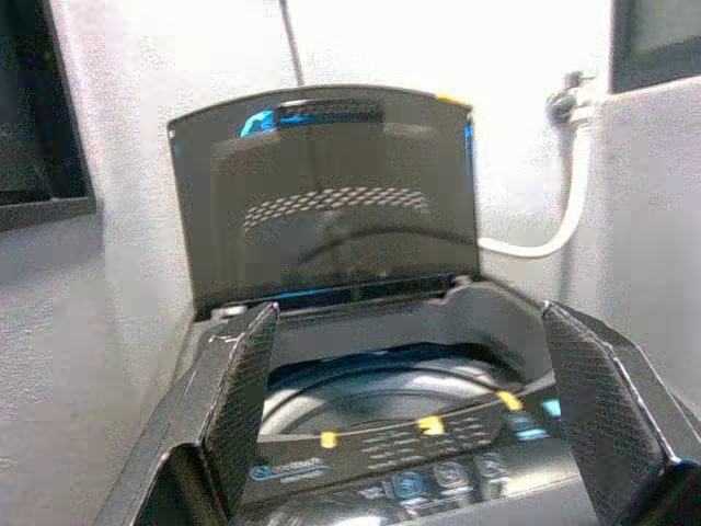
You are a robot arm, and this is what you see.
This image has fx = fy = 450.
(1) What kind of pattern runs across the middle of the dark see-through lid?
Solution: A curved band of small pale shapes
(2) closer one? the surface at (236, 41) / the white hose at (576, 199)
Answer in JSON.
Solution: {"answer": "surface at (236, 41)"}
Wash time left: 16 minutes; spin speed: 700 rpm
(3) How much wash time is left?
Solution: 16 minutes
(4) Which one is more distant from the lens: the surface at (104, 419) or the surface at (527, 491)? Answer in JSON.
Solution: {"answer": "surface at (104, 419)"}
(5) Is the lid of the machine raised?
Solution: Yes, it's raised
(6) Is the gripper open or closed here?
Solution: The gripper is open, with its two fingers spread wide apart.
